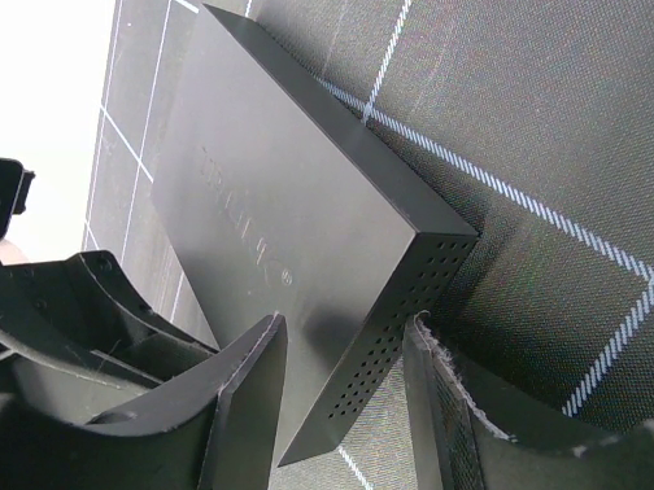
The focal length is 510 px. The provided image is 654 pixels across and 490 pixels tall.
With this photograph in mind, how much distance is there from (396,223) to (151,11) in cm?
29.2

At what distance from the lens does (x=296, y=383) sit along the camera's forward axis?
15.6cm

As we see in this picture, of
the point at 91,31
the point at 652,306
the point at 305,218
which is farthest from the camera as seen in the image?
the point at 91,31

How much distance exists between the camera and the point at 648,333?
9.9 cm

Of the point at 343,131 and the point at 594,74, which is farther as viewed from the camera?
the point at 343,131

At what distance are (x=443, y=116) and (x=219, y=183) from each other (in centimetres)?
9.4

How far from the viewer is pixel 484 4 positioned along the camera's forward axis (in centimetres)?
13.3

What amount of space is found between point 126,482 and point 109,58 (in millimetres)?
431

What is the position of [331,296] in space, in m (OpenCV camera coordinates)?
(0.001, 0.014, 0.143)

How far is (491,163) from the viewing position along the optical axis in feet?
0.429

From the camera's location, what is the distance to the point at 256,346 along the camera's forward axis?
0.112 meters

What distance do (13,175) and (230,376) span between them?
0.194m

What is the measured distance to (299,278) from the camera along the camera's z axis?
156 mm

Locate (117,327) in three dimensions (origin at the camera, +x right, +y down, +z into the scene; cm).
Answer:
(-9.2, 3.6, 22.7)

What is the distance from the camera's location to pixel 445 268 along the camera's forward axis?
135 millimetres

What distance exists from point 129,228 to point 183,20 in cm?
15.2

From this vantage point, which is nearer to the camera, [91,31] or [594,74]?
[594,74]

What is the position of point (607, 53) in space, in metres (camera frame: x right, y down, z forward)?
(0.061, -0.041, 0.107)

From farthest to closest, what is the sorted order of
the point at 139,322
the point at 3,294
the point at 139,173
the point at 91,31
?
1. the point at 91,31
2. the point at 139,173
3. the point at 139,322
4. the point at 3,294

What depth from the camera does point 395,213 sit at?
12.4 cm

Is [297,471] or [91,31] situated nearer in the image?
[297,471]

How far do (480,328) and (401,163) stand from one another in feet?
0.176

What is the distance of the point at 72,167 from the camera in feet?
1.565
